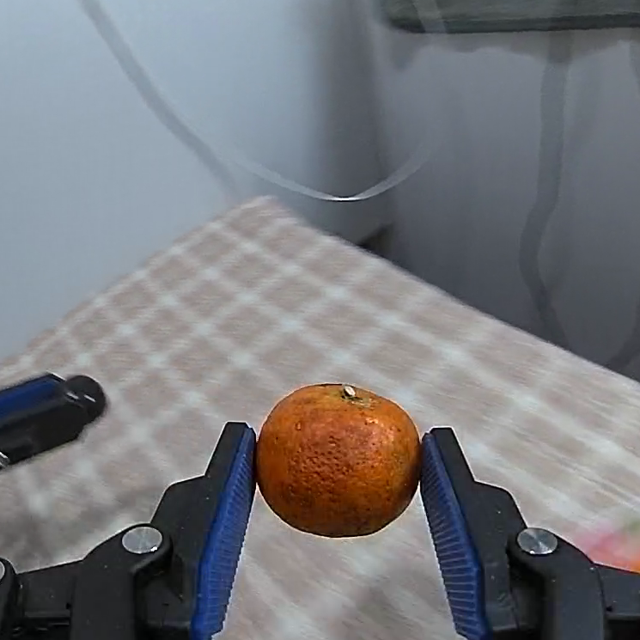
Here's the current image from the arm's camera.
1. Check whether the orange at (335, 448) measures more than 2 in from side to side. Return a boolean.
False
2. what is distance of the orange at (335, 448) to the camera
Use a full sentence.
Along the camera's viewing axis, the orange at (335, 448) is 10.5 cm out.
